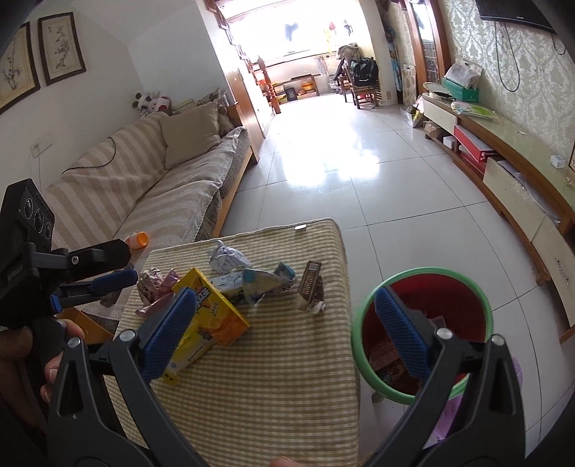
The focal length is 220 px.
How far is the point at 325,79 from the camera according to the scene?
371.3cm

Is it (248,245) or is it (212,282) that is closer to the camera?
(212,282)

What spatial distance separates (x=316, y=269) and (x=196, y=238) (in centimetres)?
65.9

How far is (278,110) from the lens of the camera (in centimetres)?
332.3

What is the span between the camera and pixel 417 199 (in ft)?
3.476

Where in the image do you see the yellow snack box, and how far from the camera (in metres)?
(212, 313), 0.310 metres

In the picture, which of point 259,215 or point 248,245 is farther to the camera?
point 259,215

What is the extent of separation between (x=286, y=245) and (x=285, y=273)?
10.8cm

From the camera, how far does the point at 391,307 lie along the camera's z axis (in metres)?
0.093

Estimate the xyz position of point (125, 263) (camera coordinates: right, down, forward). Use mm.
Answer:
(-102, 24, 111)

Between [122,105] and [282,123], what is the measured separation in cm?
205.6

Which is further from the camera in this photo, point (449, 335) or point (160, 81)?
point (160, 81)

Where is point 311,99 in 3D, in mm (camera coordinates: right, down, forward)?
(474, -2374, 3672)

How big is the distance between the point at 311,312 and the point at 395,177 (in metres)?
1.218

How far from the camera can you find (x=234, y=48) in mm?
1881

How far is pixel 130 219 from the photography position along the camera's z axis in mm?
1024

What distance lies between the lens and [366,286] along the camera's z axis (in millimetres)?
809

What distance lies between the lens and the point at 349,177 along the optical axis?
4.579ft
